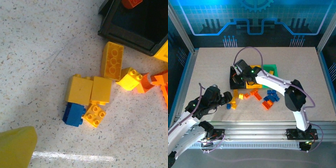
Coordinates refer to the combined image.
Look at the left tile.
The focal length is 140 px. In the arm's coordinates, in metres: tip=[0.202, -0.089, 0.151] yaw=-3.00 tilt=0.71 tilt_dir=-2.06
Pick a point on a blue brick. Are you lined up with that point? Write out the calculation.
Blue brick: pixel (73, 114)
Where the gripper would land, going straight down: (68, 113)
Gap right in the image ≈ 0.007 m
Gap up in the image ≈ -0.002 m
Image right, in the arm's axes = (cos(yaw), sin(yaw)) = (cos(-3.00), sin(-3.00)) = (-0.990, -0.141)
Image up, in the arm's axes = (-sin(yaw), cos(yaw)) = (0.141, -0.990)
Move = gap right · image right + gap up · image up = 0.007 · (-0.990, -0.141) + (-0.002) · (0.141, -0.990) = (-0.007, 0.001) m
Target = tip + move = (0.202, -0.089) + (-0.007, 0.001) = (0.195, -0.088) m
Distance to move = √((-0.007)² + 0.001²) = 0.007 m
Lined up (within 0.02 m)? 0.007 < 0.02, so yes
